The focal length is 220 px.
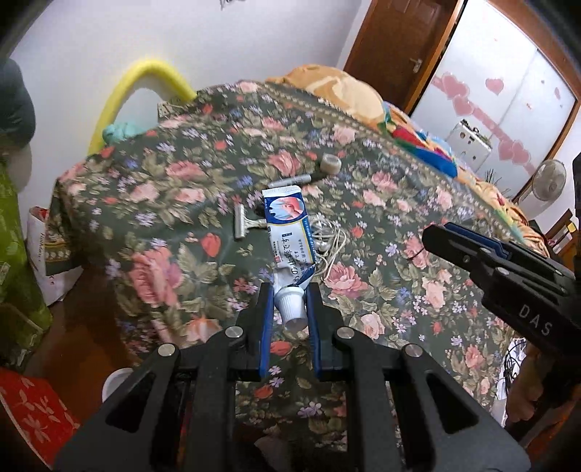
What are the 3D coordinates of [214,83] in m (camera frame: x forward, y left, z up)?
(1.004, 0.434, 0.858)

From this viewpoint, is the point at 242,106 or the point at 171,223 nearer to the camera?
the point at 171,223

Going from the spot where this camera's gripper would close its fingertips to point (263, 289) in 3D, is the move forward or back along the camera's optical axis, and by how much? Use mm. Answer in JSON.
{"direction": "back", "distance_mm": 20}

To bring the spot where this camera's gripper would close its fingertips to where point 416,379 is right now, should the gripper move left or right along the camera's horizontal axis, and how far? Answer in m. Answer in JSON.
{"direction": "right", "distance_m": 0.039}

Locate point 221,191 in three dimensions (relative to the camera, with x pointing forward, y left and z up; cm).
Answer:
(25.7, 8.4, 5.2)

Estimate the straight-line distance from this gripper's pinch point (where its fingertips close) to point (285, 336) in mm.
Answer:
98

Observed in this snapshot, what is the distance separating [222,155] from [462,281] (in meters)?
0.479

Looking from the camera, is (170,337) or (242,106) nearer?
(170,337)

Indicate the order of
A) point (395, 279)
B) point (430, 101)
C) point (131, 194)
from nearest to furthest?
point (131, 194)
point (395, 279)
point (430, 101)

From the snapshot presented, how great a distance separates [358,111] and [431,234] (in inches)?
21.38

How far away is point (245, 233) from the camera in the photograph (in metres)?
0.268

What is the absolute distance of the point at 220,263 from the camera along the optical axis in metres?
0.235

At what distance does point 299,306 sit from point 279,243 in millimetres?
41

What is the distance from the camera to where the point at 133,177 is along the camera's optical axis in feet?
0.804

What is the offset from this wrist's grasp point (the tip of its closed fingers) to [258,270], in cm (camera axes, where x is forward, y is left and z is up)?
(10.8, 3.5, -0.4)

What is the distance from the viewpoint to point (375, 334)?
0.224m

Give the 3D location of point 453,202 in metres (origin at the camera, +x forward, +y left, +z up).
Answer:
(0.419, -0.381, 0.075)

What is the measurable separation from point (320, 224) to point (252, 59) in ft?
4.562

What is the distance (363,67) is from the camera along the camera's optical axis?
6.625 feet

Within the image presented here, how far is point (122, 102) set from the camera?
1.961ft

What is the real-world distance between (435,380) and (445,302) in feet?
1.007

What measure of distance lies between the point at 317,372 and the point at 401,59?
2.902m

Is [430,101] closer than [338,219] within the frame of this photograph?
No

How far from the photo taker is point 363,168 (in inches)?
16.75

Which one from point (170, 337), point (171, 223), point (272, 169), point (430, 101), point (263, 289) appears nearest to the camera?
point (263, 289)

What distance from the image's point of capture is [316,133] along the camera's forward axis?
18.15 inches

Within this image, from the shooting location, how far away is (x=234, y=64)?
100.8 cm
